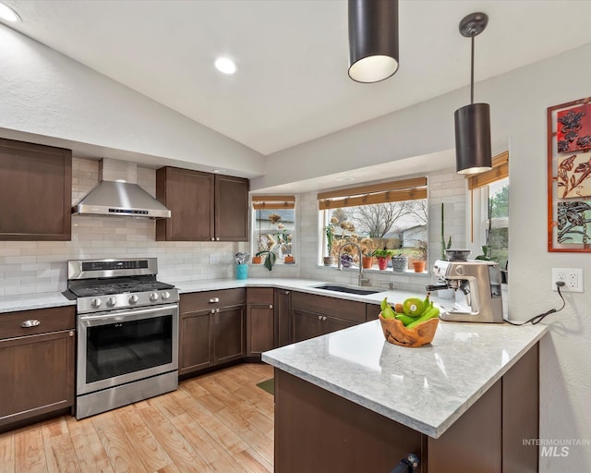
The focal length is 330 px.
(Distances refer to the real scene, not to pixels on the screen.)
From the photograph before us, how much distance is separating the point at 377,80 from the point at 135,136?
98.6 inches

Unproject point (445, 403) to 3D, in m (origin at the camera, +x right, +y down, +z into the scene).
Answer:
(0.42, 0.47, 0.92)

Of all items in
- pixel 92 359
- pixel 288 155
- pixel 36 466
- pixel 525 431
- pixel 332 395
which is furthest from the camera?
pixel 288 155

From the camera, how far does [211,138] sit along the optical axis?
3.33 m

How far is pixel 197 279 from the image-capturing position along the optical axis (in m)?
3.78

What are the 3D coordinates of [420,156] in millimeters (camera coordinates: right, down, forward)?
(914, -583, 2385)

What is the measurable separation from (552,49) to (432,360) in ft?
5.71

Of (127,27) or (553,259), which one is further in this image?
(127,27)

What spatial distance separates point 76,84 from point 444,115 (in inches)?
107

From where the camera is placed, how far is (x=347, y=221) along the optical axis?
12.4 feet

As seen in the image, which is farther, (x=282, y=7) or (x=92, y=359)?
(x=92, y=359)

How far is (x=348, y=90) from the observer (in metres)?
2.37

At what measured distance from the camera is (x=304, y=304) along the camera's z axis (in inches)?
127

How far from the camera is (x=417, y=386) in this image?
1.03m

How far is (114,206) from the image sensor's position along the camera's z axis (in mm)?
2830

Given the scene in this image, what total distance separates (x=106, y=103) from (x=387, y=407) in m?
2.94

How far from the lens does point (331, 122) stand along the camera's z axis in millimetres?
2822

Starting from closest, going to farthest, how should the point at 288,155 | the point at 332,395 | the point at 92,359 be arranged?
the point at 332,395 → the point at 92,359 → the point at 288,155

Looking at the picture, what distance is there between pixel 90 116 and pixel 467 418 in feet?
10.0

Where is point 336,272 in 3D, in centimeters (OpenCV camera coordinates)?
(47, 41, 374)

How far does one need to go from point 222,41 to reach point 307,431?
2248 mm

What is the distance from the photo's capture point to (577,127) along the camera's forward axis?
168 cm

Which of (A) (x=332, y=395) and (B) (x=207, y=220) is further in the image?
(B) (x=207, y=220)
